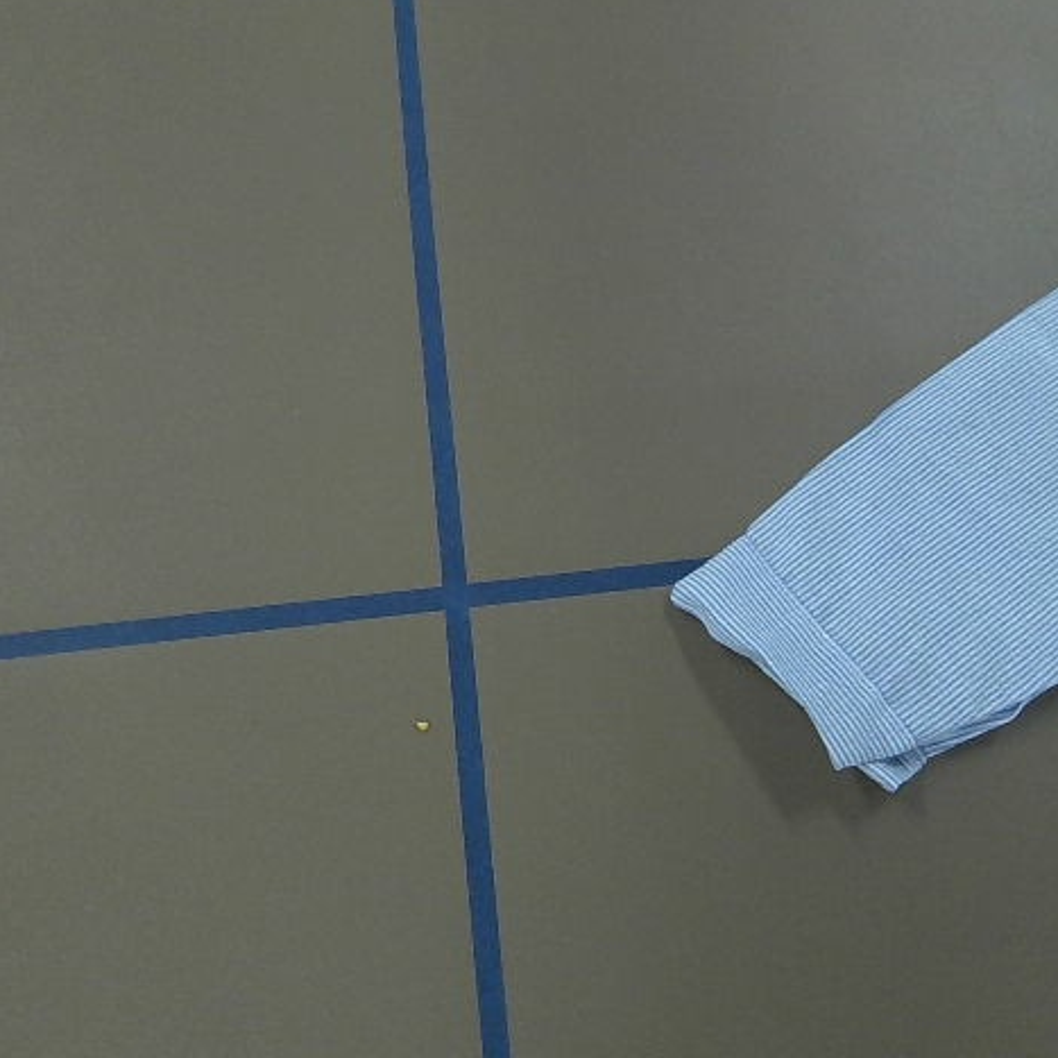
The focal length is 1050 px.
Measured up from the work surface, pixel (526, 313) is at 0 millimetres.
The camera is 424 millimetres above the work surface.
